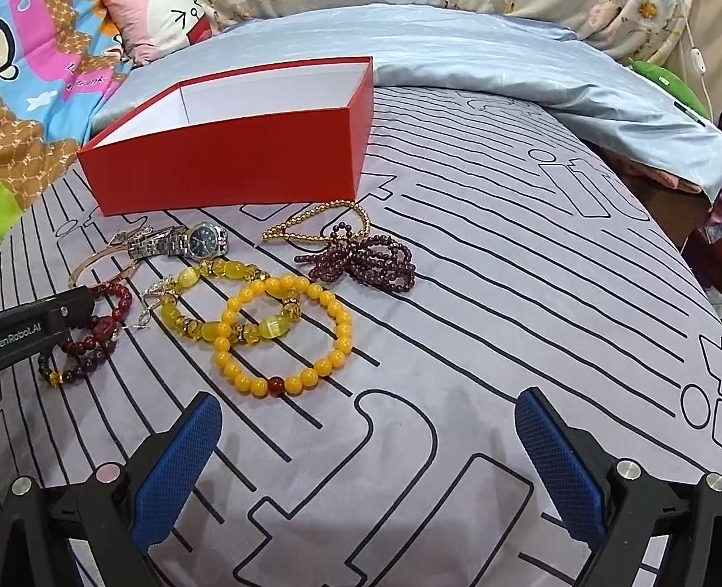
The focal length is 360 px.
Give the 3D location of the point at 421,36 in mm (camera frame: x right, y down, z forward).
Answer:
(121, -527, 600)

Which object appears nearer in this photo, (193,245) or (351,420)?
(351,420)

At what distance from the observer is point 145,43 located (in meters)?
0.687

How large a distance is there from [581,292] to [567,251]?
0.112 ft

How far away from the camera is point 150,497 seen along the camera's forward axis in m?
0.063

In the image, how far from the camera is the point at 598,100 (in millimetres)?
383

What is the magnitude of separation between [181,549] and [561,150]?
1.303 feet

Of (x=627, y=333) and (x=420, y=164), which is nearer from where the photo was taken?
(x=627, y=333)

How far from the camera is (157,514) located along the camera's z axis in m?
0.064

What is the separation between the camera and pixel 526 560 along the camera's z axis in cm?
9.3

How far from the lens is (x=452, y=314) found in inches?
6.70

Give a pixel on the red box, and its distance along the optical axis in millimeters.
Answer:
(250, 158), 212 millimeters

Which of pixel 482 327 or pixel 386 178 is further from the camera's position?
pixel 386 178

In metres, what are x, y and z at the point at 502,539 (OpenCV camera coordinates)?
(0.050, 0.087, 0.100)

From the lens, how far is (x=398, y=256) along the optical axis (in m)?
0.190

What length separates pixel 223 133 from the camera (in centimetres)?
19.9

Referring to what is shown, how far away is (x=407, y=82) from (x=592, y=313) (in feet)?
1.257

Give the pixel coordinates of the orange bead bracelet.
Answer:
(344, 330)

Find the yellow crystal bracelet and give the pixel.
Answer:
(204, 298)

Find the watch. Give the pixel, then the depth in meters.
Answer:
(181, 243), 0.209 meters

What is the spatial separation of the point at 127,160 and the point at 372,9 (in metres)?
1.059
